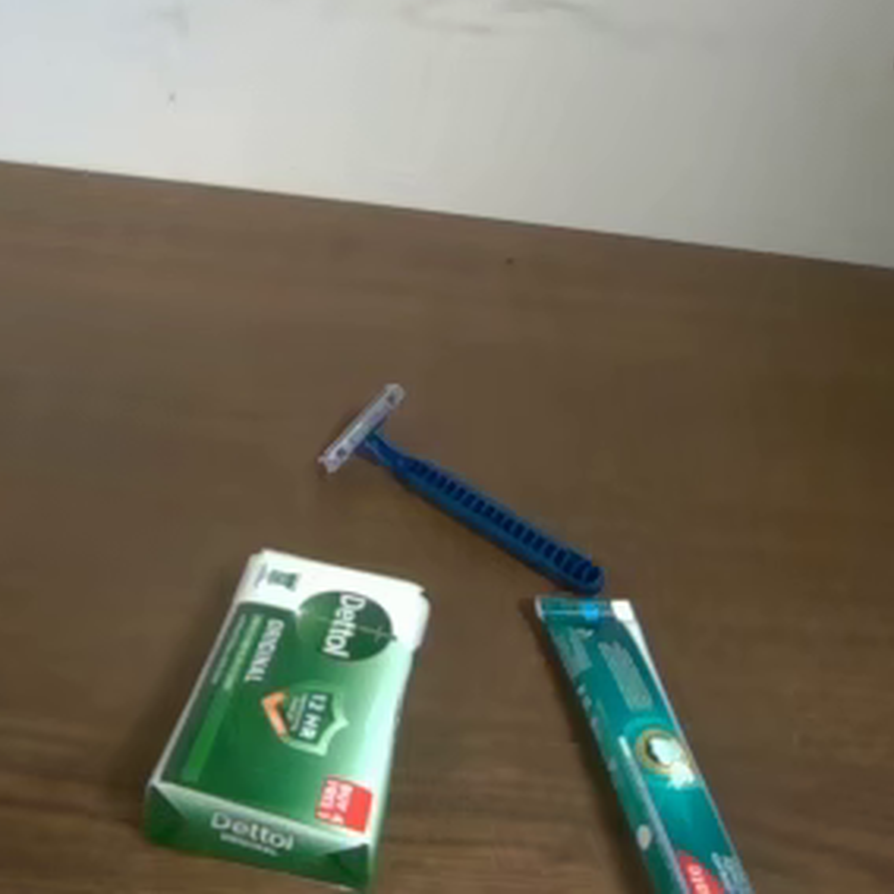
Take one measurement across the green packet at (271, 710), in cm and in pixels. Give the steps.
Physical size ≈ 5.3 cm
Endpoints: (193, 693), (390, 736)
Apparent size = √((390 − 193)² + (736 − 693)²) = 202 px
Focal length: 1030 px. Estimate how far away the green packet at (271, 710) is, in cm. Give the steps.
Distance = focal length × physical size ÷ apparent size = 1030 × 5.3 ÷ 202 = 27.0 cm
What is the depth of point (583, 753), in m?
0.302
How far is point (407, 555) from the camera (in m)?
0.364
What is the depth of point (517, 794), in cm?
28.6
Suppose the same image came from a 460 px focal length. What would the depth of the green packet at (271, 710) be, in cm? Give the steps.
Distance = focal length × physical size ÷ apparent size = 460 × 5.3 ÷ 202 = 12.1 cm
